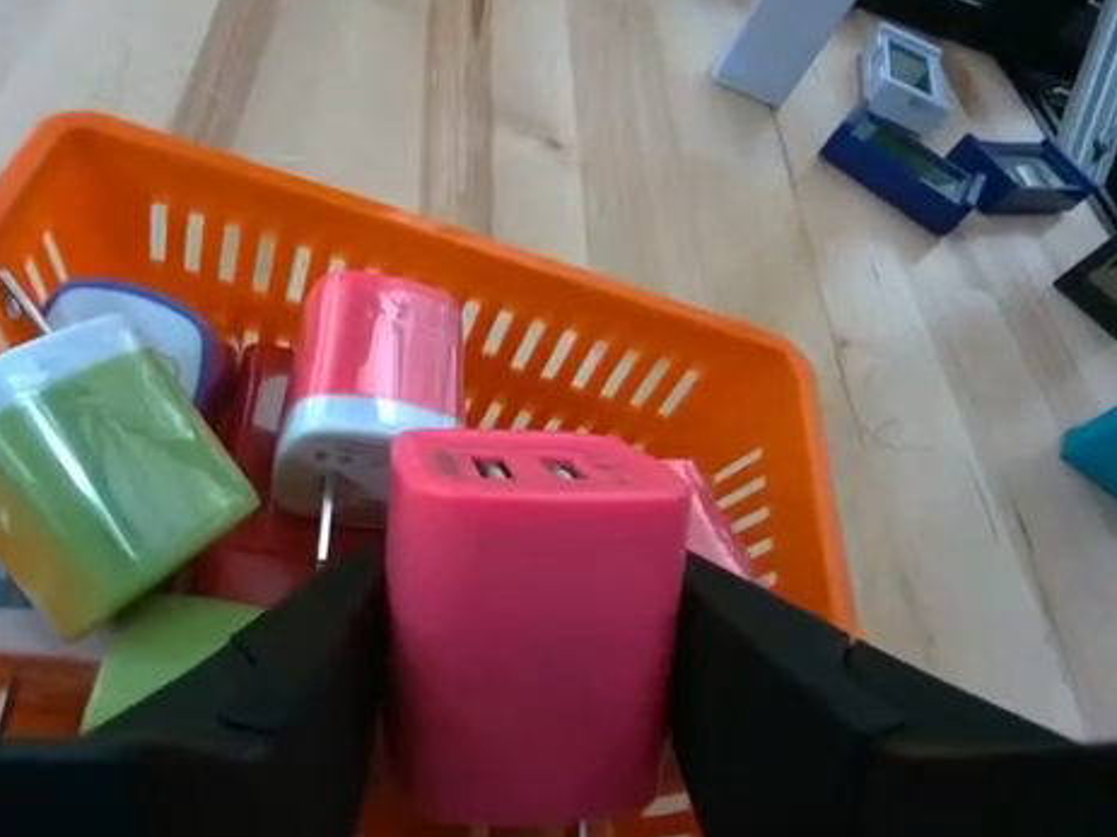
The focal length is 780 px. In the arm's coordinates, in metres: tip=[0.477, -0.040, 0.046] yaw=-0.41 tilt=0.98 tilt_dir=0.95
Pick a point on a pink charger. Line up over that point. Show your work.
Pink charger: at (531, 606)
Spot straight below the gripper: (520, 570)
Offset right in the picture ≈ -0.008 m
Offset up in the picture ≈ -0.015 m
Picture right, in the arm's axes = (cos(yaw), sin(yaw)) = (cos(-0.41), sin(-0.41)) = (0.917, -0.399)
Picture up, in the arm's axes = (-sin(yaw), cos(yaw)) = (0.399, 0.917)
Move = offset right * picture right + offset up * picture up = -0.008 * (0.917, -0.399) + (-0.015) * (0.399, 0.917) = (-0.013, -0.011) m
New position = tip + move = (0.477, -0.040) + (-0.013, -0.011) = (0.464, -0.051) m
Distance to move = sqrt((-0.013)^2 + (-0.011)^2) = 0.017 m
Lined up before moving (within 0.02 m)? 0.017 < 0.02, so yes
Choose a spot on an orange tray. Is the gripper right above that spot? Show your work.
Orange tray: at (732, 404)
Spot straight below the gripper: (520, 570)
Offset right in the picture ≈ 0.057 m
Offset up in the picture ≈ 0.052 m
Picture right, in the arm's axes = (cos(yaw), sin(yaw)) = (cos(-0.41), sin(-0.41)) = (0.917, -0.399)
Picture up, in the arm's axes = (-sin(yaw), cos(yaw)) = (0.399, 0.917)
Move = offset right * picture right + offset up * picture up = 0.057 * (0.917, -0.399) + 0.052 * (0.399, 0.917) = (0.073, 0.025) m
New position = tip + move = (0.477, -0.040) + (0.073, 0.025) = (0.550, -0.015) m
Distance to move = sqrt(0.073^2 + 0.025^2) = 0.077 m
Lined up (within 0.02 m)? 0.077 >= 0.02, so no
